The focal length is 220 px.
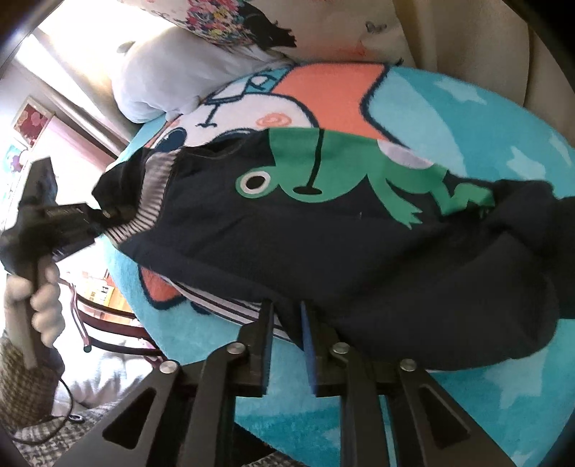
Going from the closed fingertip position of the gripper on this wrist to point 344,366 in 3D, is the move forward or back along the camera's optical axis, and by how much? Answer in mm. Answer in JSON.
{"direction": "back", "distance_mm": 59}

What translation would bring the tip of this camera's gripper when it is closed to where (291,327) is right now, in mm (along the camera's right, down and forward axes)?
(3, 8, -11)

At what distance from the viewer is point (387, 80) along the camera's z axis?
170mm

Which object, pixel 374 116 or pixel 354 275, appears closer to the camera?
pixel 354 275

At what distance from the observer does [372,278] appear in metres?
0.115

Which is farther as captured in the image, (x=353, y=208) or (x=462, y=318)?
(x=353, y=208)

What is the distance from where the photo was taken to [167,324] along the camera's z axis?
0.577 ft

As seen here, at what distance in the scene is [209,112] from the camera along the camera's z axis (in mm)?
282

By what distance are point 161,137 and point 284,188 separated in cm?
33.6

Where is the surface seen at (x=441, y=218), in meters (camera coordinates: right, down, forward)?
(0.094, -0.017, 0.107)

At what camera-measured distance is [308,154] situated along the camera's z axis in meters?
0.150

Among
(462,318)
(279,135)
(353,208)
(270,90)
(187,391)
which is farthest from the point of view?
(270,90)

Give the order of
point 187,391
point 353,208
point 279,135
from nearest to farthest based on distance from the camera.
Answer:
1. point 187,391
2. point 353,208
3. point 279,135

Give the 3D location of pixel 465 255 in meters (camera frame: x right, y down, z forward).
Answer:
(0.107, 0.005, 0.097)

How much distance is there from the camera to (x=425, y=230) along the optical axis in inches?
4.26

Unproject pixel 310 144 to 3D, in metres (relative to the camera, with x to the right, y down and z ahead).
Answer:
(0.019, -0.074, 0.146)

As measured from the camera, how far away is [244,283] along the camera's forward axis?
13.7cm

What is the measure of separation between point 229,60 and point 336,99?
208 mm

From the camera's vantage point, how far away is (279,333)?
131 mm

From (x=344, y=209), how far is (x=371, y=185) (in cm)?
2.4

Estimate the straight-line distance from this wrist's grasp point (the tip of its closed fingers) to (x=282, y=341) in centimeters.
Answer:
2.5

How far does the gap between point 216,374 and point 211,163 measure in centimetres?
18.1

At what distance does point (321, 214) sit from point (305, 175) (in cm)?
3.4

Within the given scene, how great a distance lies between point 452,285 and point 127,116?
0.701 meters

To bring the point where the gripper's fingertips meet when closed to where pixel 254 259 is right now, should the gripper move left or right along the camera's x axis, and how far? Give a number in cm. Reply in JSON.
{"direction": "left", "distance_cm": 2.0}

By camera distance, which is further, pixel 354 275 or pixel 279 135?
pixel 279 135

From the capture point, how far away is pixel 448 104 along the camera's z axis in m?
0.136
